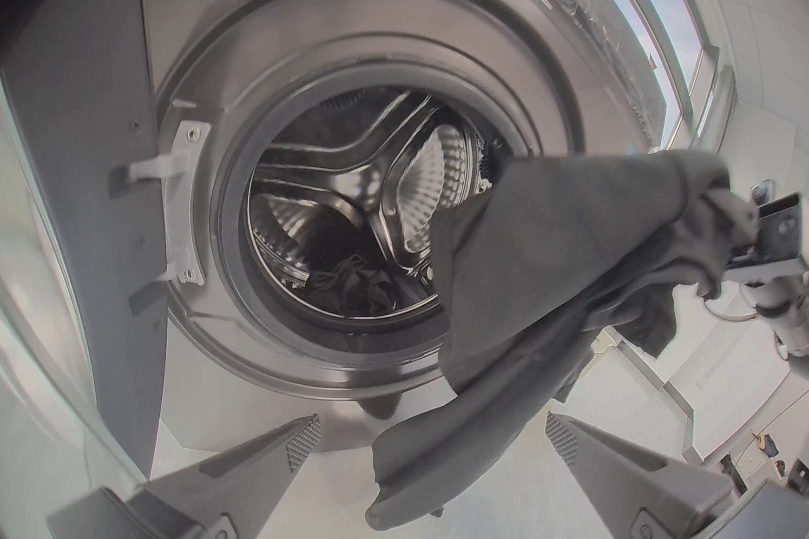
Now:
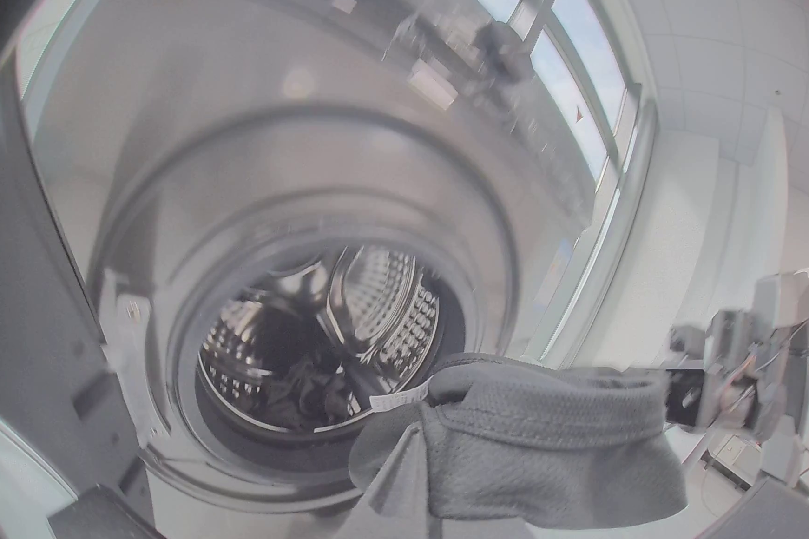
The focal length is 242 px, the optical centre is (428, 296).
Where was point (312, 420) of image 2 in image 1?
[353, 309]
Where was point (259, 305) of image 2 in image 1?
[313, 204]
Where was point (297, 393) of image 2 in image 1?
[341, 284]
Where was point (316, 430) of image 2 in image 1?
[356, 317]
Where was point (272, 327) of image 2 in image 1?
[324, 229]
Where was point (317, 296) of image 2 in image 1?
[371, 199]
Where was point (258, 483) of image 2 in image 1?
[289, 355]
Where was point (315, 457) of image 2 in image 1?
[352, 342]
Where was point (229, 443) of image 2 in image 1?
[266, 303]
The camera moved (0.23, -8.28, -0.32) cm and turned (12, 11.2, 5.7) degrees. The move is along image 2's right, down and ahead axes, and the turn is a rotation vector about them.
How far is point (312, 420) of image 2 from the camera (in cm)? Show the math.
Same point in image 1: (353, 309)
Lens distortion: too large to triangulate
Estimated depth ~ 32.9 cm
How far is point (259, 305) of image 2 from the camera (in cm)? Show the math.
Same point in image 1: (313, 204)
Lens distortion: too large to triangulate
Estimated depth ~ 40.7 cm
